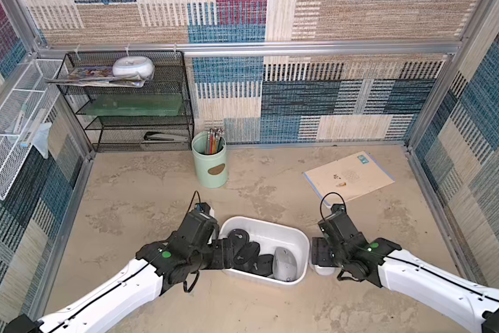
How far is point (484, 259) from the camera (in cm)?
92.6
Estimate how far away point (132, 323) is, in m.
0.848
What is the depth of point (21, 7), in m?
0.862
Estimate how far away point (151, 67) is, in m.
0.909
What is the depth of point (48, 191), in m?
1.017
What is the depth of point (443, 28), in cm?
94.1
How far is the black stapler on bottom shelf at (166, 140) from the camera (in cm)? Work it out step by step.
True span ≈ 14.2 cm
Endpoints: (145, 140), (188, 140)
Span in the image = 188 − 145 = 43 px
Focal length ≈ 340 px
Depth = focal length × true span / span in the image = 340 × 14.2 / 43 = 112.3 cm
